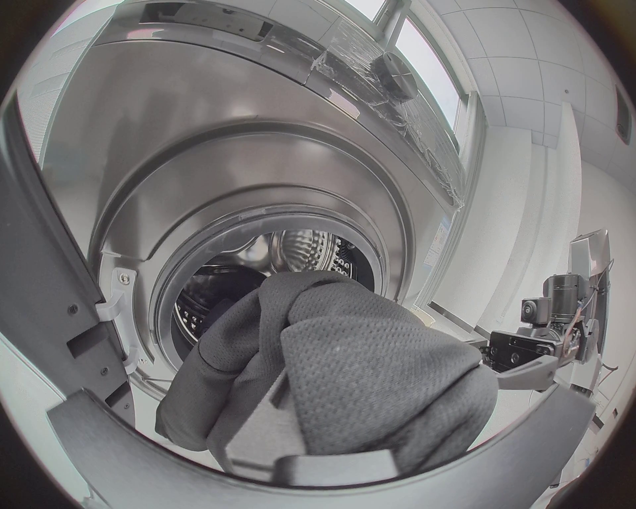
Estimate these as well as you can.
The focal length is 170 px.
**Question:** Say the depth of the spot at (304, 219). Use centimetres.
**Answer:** approx. 15.1 centimetres

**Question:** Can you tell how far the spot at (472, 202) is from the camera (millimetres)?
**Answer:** approx. 1575 millimetres

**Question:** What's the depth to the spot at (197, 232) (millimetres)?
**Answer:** approx. 115 millimetres

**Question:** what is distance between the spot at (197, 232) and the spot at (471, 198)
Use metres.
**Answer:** approx. 2.417 metres

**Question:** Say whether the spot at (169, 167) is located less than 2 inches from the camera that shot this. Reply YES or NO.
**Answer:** NO

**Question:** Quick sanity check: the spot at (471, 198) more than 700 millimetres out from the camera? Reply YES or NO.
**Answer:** YES

